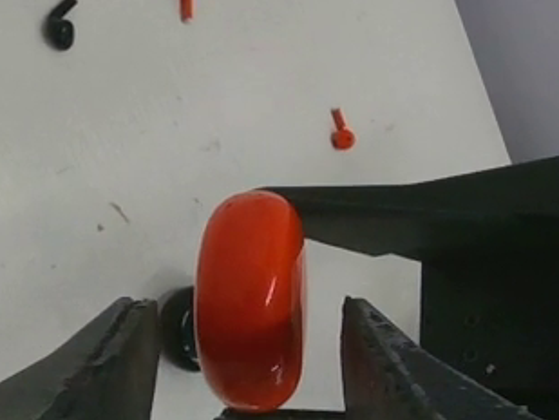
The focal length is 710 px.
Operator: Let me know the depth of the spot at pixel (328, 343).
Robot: ~51 cm
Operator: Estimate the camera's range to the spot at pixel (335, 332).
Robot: ~52 cm
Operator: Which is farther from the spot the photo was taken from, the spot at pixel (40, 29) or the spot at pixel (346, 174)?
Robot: the spot at pixel (346, 174)
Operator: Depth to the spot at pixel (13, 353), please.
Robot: ~33 cm
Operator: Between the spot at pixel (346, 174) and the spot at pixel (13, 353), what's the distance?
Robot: ~30 cm
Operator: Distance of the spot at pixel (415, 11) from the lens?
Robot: ~67 cm
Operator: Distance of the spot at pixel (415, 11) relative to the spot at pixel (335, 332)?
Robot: ~32 cm
